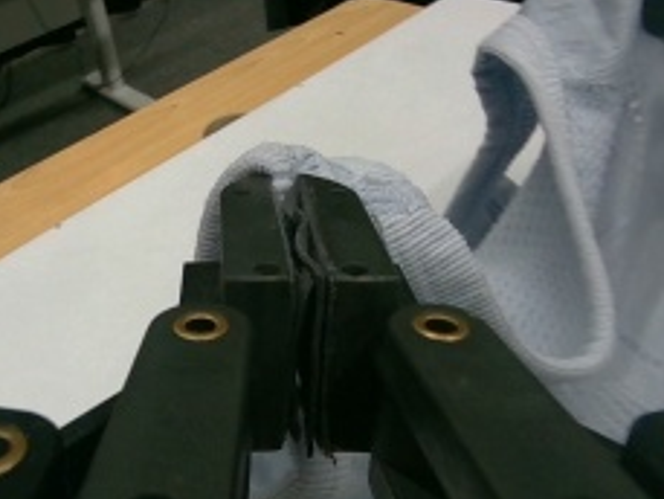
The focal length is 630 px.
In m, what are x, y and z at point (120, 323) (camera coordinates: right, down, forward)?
(-0.098, 0.034, 0.280)

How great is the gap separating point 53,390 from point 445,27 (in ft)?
1.303

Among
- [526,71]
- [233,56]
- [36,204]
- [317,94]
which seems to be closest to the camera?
[526,71]

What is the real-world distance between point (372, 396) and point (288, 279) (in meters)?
0.020

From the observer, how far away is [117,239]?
1.066 ft

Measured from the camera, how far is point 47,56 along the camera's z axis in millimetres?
2030

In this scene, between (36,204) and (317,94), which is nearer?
(36,204)

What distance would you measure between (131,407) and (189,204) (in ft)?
0.968

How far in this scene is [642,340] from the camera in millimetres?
248

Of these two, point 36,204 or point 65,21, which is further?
point 65,21

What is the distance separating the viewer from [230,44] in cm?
197.1

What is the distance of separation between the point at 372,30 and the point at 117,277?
0.348 meters

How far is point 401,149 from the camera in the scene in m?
0.381

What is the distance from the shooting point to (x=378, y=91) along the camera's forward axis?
0.435m

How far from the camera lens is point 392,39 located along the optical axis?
492 mm

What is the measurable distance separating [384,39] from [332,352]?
1.466 feet

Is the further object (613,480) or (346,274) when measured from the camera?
(346,274)

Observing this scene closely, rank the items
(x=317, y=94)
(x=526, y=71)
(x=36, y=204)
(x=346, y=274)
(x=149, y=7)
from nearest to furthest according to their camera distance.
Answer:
(x=346, y=274) → (x=526, y=71) → (x=36, y=204) → (x=317, y=94) → (x=149, y=7)

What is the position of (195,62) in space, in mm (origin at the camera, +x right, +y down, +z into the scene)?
(-419, -572, 1886)

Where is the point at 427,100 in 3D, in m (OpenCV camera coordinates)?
(0.060, -0.097, 0.424)

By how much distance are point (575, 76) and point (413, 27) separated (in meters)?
0.347

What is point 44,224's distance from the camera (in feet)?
1.197

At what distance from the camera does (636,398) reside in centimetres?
23.3
